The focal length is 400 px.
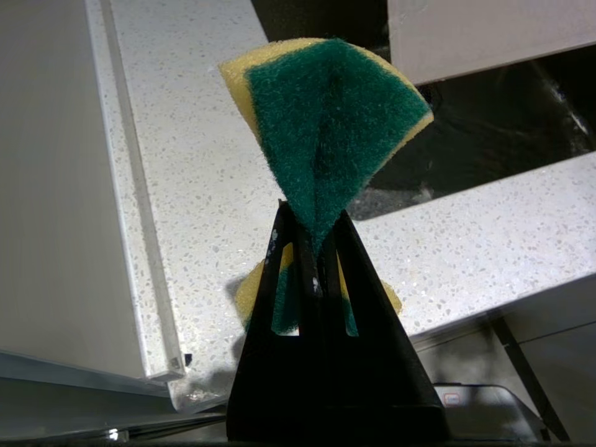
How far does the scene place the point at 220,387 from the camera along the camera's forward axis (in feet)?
0.905

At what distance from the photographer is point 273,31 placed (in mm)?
453

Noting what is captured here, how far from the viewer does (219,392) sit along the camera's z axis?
274 millimetres

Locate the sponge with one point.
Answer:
(325,117)

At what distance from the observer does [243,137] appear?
372 millimetres
